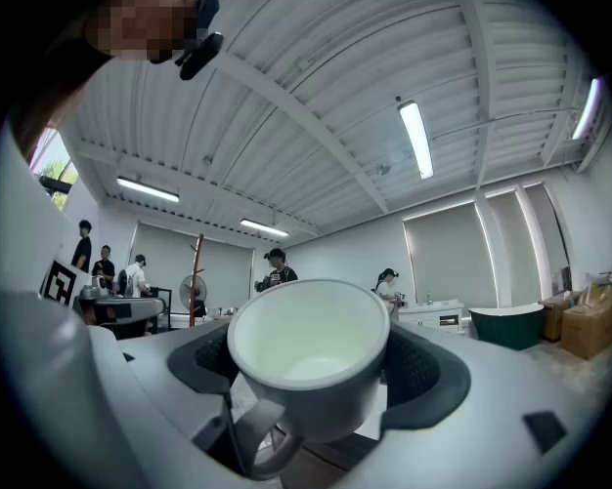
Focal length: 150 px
Question: So is point (411, 199) further from the camera than 1 meter, would you say? True or false?
Answer: True

Question: Does point (357, 124) lie farther from the camera than point (410, 307)? True or false?
Answer: False

Question: From where this photo was taken, how far away is point (227, 142), in meters?
Answer: 1.73

Question: What's the camera depth reading for point (224, 292), in meters?
Answer: 4.43

Question: From the camera's viewpoint, is point (340, 118) closer in than point (304, 196)? True or false?
Answer: True

Question: Next, the distance between point (340, 118) and point (224, 292). Report lengths in meters.
Answer: 5.32

